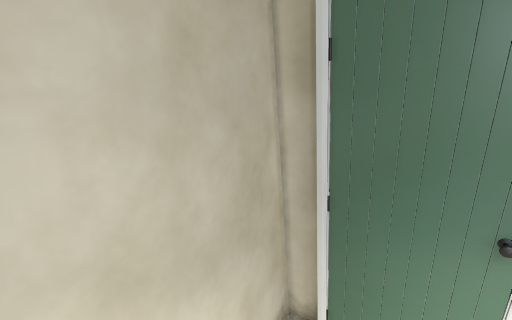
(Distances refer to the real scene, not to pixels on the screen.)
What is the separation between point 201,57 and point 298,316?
6.250ft

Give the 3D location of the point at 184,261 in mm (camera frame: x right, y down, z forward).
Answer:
(-254, 361, 1079)

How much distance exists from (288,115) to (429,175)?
2.303ft

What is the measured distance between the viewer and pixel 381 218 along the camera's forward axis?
1.435m

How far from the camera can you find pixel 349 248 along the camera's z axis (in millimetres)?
1591

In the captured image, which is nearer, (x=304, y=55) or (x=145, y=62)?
(x=145, y=62)

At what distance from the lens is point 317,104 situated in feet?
4.432

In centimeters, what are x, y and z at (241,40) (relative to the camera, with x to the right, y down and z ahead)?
(-5.8, -48.0, 121.9)

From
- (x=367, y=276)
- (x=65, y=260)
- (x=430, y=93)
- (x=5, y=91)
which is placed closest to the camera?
(x=5, y=91)

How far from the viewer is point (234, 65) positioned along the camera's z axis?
119.8cm

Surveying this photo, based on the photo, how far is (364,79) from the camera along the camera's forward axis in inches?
48.44

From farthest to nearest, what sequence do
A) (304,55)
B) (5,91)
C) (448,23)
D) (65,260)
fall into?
(304,55), (448,23), (65,260), (5,91)

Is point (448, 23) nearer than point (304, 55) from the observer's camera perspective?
Yes

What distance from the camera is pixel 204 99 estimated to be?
1.064 metres

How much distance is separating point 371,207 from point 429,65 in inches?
26.18

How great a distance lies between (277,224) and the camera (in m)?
1.789

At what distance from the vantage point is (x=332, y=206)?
1.541 m

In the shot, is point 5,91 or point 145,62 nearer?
point 5,91

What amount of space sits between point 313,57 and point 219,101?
1.775 feet

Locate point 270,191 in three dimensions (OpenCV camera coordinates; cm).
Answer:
(7.9, 17.1, 164.4)

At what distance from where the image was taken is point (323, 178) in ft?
4.873

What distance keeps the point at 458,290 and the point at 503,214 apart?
1.449ft

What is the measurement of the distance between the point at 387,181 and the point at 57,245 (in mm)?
1233
